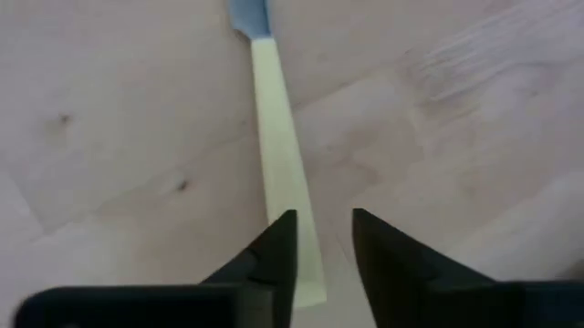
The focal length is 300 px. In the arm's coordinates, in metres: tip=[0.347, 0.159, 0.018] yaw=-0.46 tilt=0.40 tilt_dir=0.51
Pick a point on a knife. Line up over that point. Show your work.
Knife: at (284, 149)
Where the gripper would land: (304, 208)
Error right in the picture ≈ -0.008 m
Error up in the picture ≈ 0.026 m
Picture right, in the arm's axes = (cos(yaw), sin(yaw)) = (cos(-0.46), sin(-0.46)) = (0.896, -0.444)
Picture up, in the arm's axes = (-sin(yaw), cos(yaw)) = (0.444, 0.896)
Move = error right × picture right + error up × picture up = -0.008 × (0.896, -0.444) + 0.026 × (0.444, 0.896) = (0.004, 0.027) m
Goal = tip + move = (0.347, 0.159) + (0.004, 0.027) = (0.351, 0.186) m
Length of the move = √(0.004² + 0.027²) = 0.027 m
Lined up to begin with (within 0.02 m)? 0.027 ≥ 0.02, so no
